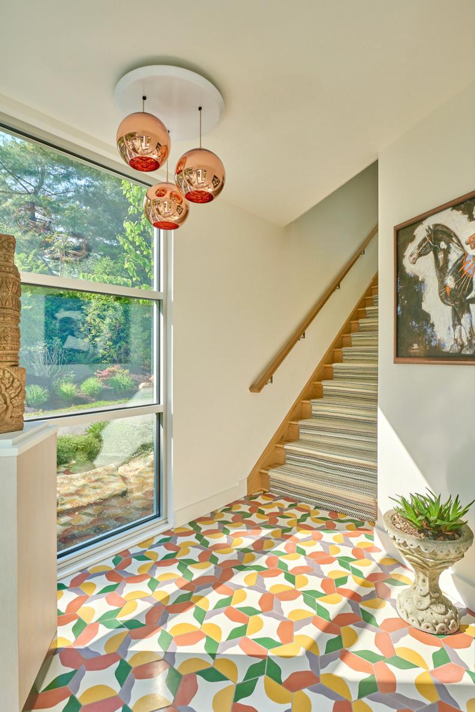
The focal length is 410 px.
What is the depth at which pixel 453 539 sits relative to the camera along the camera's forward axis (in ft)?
6.19

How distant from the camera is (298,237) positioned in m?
4.25

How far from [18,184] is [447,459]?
2764mm

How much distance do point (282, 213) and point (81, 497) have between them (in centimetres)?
283

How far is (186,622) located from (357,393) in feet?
9.60

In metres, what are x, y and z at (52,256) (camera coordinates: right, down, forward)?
(-1.06, -0.57, 2.33)

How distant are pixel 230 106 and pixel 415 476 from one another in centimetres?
233

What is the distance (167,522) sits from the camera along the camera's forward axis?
298cm

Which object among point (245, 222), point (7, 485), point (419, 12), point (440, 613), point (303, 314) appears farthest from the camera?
point (303, 314)

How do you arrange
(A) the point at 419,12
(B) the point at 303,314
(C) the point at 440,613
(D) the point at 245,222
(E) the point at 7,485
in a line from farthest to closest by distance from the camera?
(B) the point at 303,314 → (D) the point at 245,222 → (C) the point at 440,613 → (A) the point at 419,12 → (E) the point at 7,485

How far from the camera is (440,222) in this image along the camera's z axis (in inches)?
88.6

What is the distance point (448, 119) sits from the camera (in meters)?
2.20

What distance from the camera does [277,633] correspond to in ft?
6.18

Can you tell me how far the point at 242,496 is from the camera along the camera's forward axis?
3604mm

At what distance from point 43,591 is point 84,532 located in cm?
97

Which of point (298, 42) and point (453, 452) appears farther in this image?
point (453, 452)

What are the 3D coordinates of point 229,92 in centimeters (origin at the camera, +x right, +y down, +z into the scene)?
(-4, -131, 201)

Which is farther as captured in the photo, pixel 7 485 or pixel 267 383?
pixel 267 383

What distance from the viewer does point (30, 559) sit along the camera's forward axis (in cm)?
150

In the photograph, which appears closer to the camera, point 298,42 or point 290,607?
point 298,42

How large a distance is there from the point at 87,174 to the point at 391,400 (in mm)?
2400

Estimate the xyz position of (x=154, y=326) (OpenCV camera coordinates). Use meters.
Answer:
(-0.60, -0.22, 2.94)

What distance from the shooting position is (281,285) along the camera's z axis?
404cm
